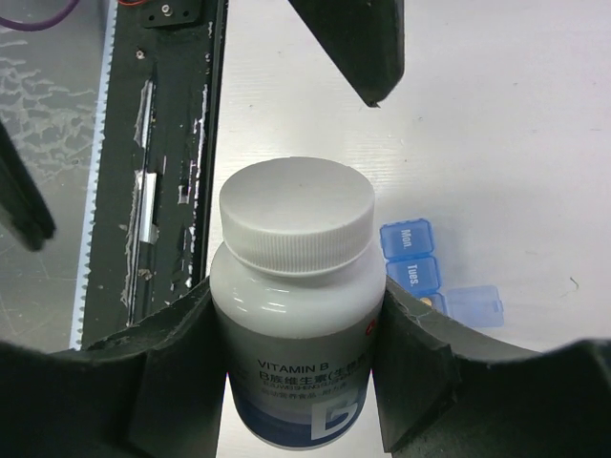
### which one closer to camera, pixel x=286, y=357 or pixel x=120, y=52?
I'd say pixel x=286, y=357.

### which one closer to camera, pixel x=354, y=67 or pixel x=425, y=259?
I'd say pixel x=354, y=67.

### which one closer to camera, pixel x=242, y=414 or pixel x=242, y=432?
I'd say pixel x=242, y=414.

